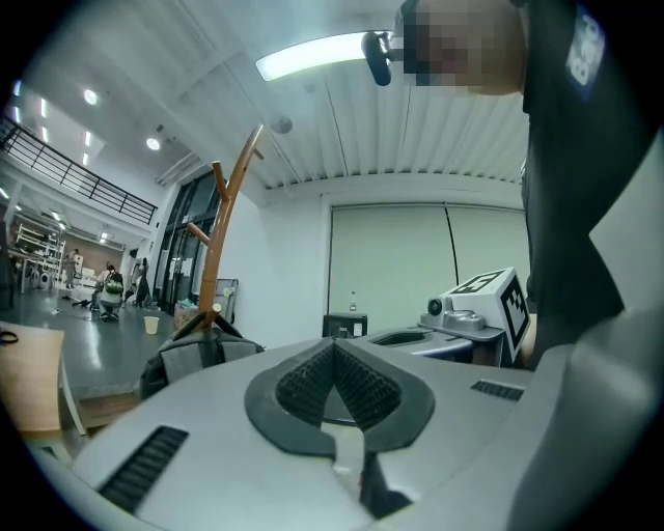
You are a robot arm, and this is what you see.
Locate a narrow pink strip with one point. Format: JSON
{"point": null}
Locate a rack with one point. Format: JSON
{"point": [220, 233]}
